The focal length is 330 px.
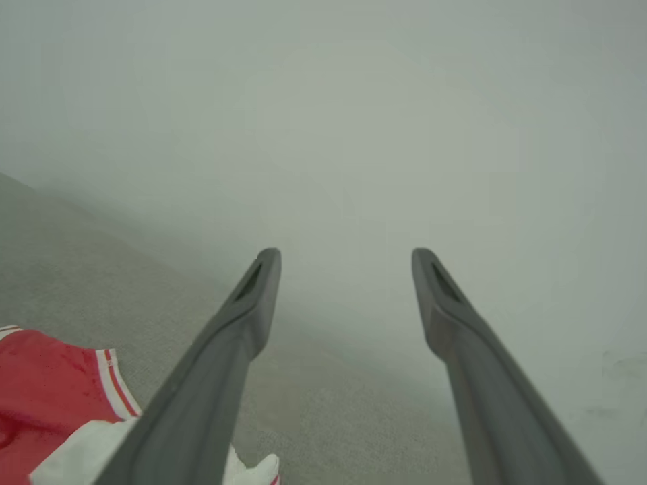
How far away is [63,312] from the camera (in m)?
0.343

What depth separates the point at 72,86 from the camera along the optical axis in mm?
595

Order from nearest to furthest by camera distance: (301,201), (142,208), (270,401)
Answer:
(270,401) → (301,201) → (142,208)

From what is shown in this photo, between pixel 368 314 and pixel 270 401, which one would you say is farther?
pixel 368 314

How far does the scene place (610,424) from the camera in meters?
0.473

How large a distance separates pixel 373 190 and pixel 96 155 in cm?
52.7

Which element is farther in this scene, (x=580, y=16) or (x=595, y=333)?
(x=595, y=333)

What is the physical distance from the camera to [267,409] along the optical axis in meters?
0.325

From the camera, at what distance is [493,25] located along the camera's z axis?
0.375 meters

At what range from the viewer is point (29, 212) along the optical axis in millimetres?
482

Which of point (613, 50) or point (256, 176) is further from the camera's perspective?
point (256, 176)

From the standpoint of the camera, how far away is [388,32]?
16.28 inches

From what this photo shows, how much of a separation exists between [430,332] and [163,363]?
0.324m

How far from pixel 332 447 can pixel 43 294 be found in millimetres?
341

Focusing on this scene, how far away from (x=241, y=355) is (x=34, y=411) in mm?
280

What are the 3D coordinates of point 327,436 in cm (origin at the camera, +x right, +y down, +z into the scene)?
(0.4, 19.1, 32.3)

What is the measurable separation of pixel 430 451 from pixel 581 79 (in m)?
0.468

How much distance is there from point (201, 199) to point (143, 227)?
152mm

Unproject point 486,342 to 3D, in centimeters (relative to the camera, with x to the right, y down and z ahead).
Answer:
(3.6, 2.2, 7.0)

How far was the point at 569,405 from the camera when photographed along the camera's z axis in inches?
19.07

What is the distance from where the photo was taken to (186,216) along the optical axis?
600mm

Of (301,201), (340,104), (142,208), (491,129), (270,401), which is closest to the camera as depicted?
(270,401)

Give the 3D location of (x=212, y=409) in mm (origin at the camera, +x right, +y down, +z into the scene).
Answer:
(-22, 33, 66)
